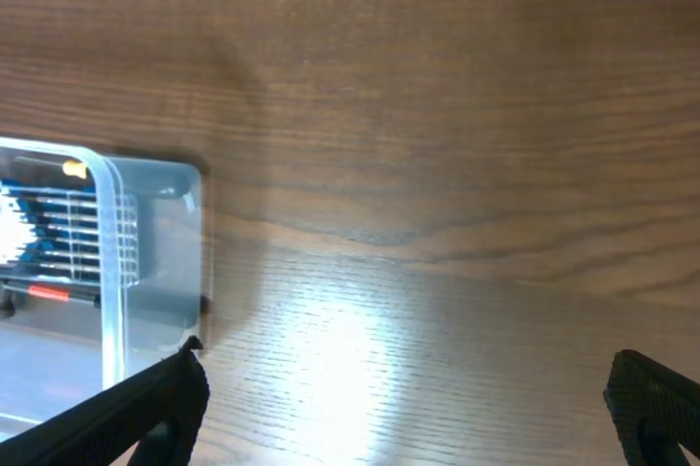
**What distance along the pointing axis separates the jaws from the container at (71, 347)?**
20.9 centimetres in the pointing direction.

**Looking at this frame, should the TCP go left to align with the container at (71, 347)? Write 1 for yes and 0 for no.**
1

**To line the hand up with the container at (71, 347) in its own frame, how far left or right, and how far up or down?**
It's 28.6 centimetres left and 16.8 centimetres down.

